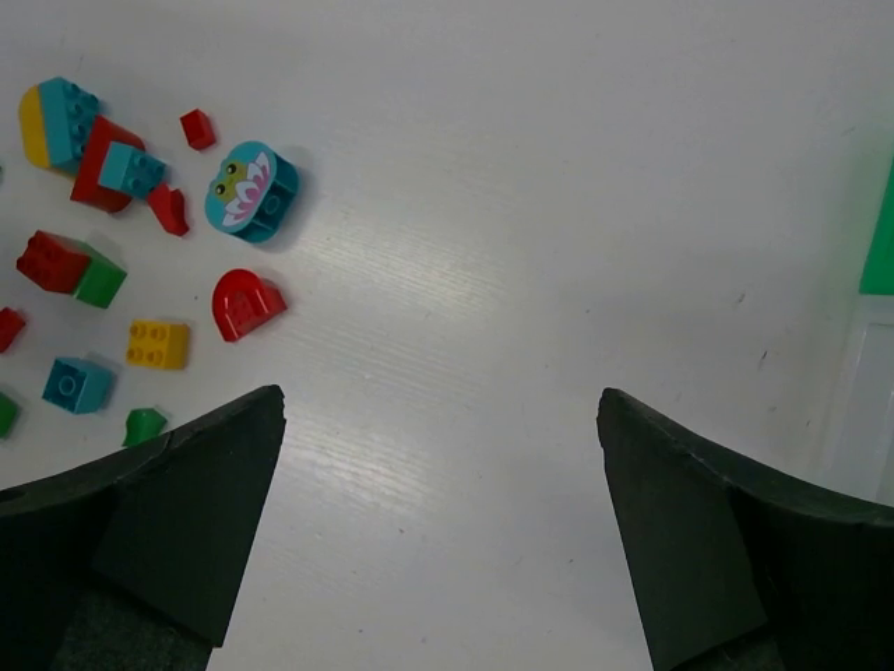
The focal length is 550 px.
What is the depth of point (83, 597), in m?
0.072
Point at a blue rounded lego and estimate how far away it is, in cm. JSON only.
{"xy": [256, 185], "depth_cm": 35.2}
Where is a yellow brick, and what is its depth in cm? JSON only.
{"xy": [159, 343], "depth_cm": 37.2}
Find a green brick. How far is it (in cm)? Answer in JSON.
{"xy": [101, 283], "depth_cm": 39.4}
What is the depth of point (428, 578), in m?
0.344
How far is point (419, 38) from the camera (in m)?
0.370
